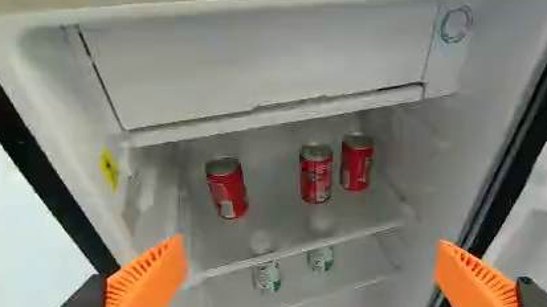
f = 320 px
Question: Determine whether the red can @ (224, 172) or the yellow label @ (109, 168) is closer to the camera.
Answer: The yellow label

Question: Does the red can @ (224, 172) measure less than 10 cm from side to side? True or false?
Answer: True

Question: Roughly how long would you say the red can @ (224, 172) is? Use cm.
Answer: 10.6 cm

